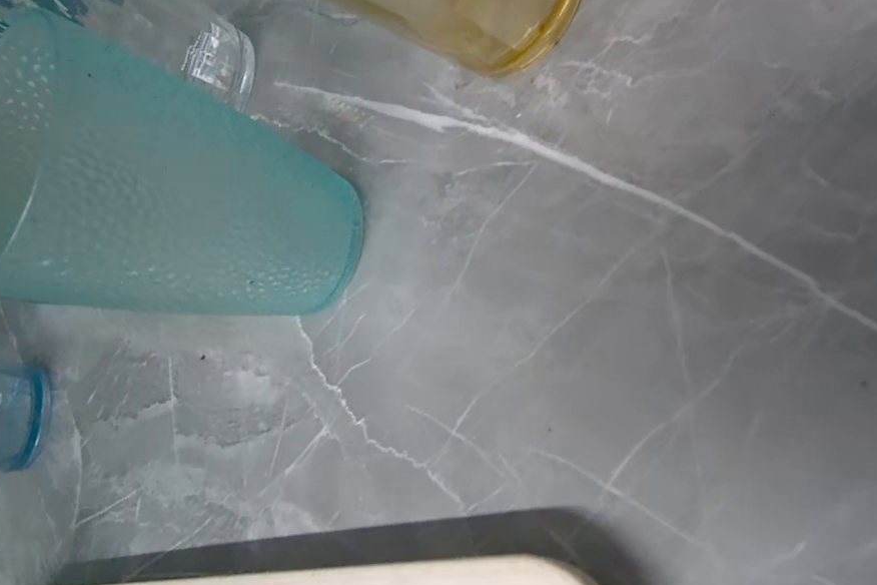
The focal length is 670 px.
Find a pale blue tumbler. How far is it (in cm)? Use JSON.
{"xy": [124, 195], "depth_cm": 18.9}
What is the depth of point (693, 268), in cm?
18.6
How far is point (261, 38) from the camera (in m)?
0.345
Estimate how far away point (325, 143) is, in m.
0.297
